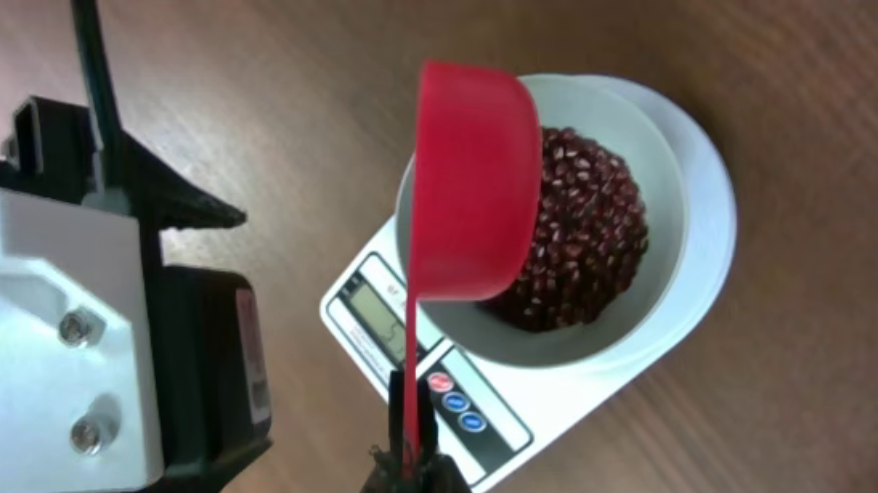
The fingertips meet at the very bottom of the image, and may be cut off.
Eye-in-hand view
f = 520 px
For the TCP to aim directly at the white bowl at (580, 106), the required in-plane correction is 65 millimeters right and 50 millimeters up.
